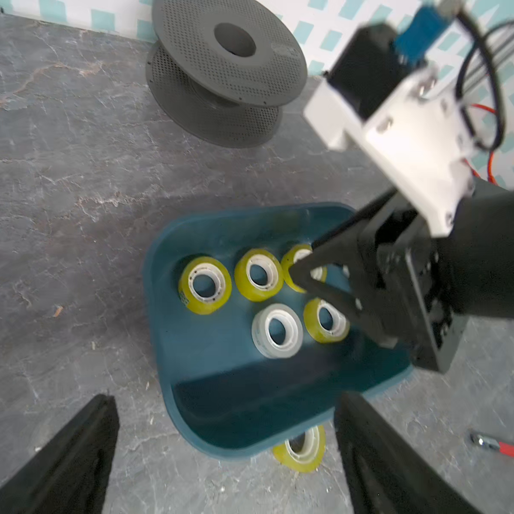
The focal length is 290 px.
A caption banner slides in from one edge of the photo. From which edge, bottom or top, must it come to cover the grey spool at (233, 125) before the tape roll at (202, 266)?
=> top
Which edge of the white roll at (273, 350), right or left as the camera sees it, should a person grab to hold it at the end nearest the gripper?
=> left
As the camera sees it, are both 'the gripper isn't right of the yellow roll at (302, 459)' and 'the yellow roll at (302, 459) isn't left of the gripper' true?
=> yes
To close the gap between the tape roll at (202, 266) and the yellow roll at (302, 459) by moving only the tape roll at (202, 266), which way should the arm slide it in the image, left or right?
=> right
